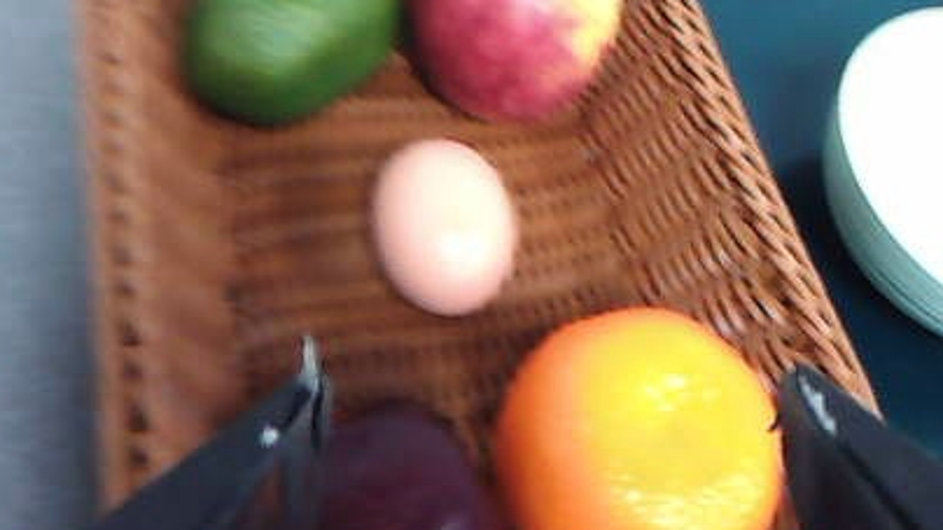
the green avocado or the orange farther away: The green avocado.
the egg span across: 0.04 m.
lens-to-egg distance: 0.32 m.
